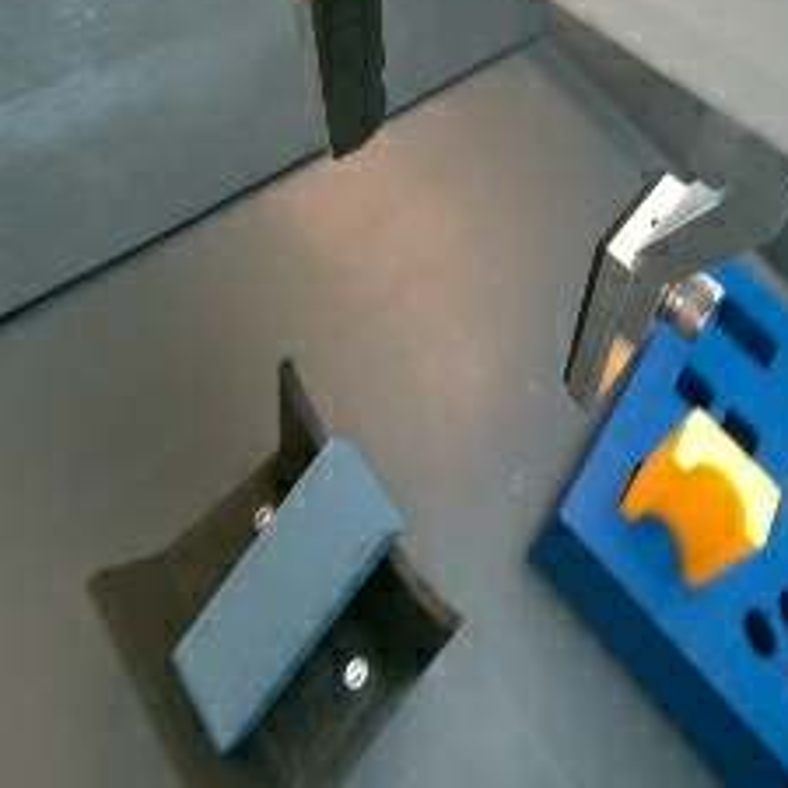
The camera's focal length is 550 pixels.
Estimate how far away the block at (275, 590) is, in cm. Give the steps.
Physical size ≈ 4.3 cm
Edges: (240, 564), (327, 629)
Size in the image = √((327 - 240)² + (629 - 564)²) = 109 px
Distance from the camera = focal length × physical size / size in the image = 550 × 4.3 / 109 = 21.7 cm
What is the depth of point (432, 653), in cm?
25.1
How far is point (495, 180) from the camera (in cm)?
46.0
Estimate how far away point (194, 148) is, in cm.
36.4
